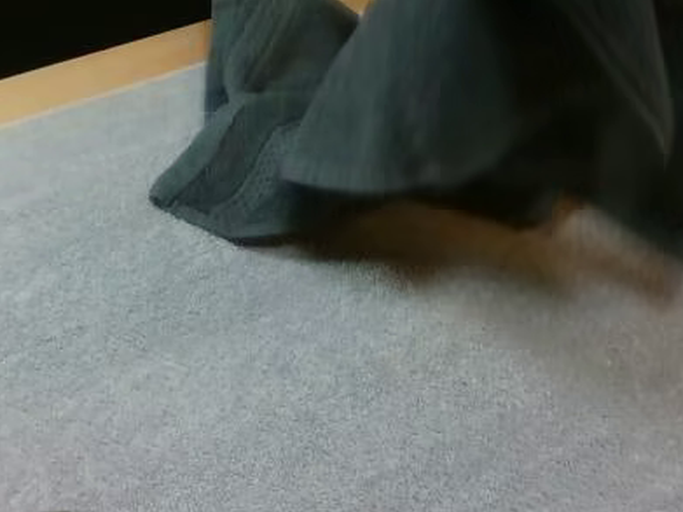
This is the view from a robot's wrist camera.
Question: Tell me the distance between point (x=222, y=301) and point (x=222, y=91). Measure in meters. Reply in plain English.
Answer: Going straight from point (x=222, y=301) to point (x=222, y=91) covers 0.183 m.

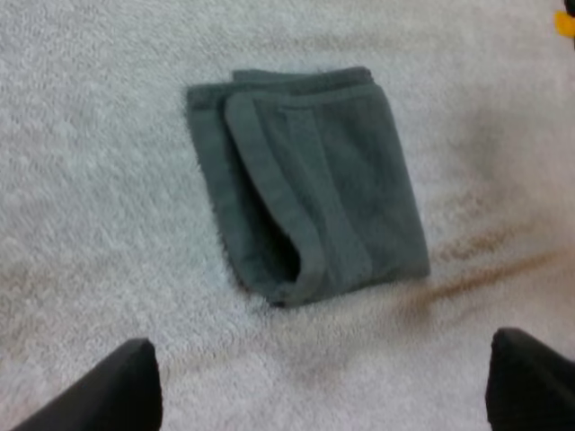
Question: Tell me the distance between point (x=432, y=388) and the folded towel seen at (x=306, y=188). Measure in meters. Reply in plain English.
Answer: Going straight from point (x=432, y=388) to the folded towel seen at (x=306, y=188) covers 0.197 m.

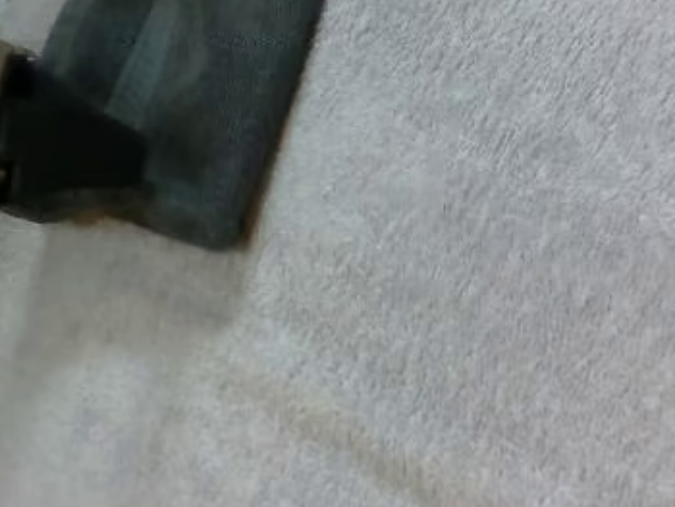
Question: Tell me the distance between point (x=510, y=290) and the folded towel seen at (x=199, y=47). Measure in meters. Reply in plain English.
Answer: Going straight from point (x=510, y=290) to the folded towel seen at (x=199, y=47) covers 0.212 m.

